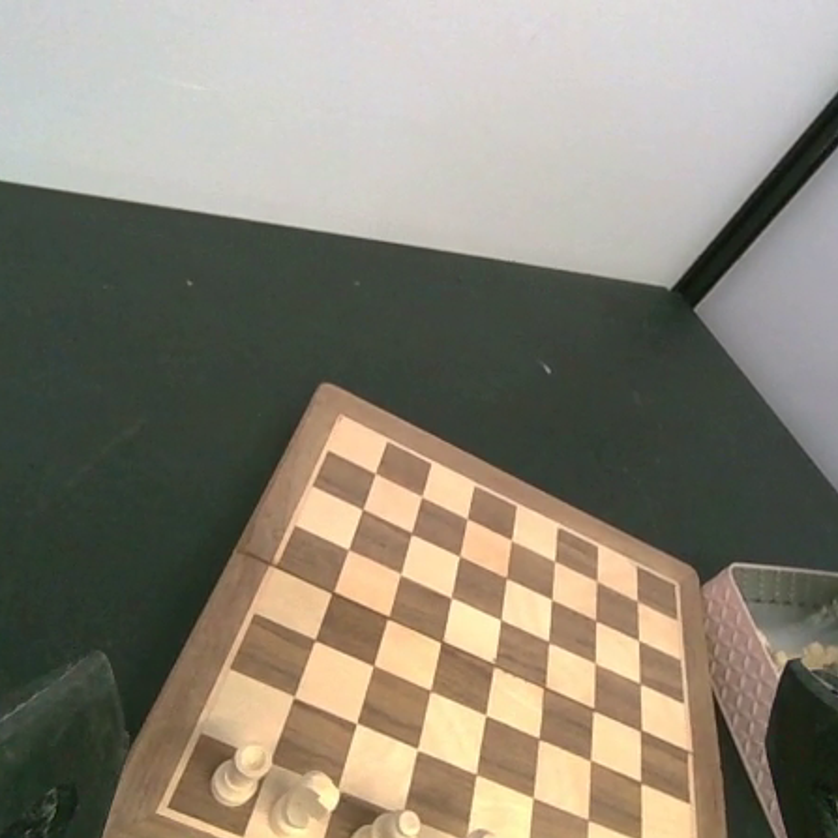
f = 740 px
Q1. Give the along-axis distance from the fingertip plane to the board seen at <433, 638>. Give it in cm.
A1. 22 cm

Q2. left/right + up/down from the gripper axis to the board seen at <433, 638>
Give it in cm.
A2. 1 cm to the left; 17 cm down

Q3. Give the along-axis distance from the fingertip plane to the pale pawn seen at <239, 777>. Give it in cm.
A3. 12 cm

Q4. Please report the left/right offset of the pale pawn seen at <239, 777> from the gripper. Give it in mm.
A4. 78 mm to the left

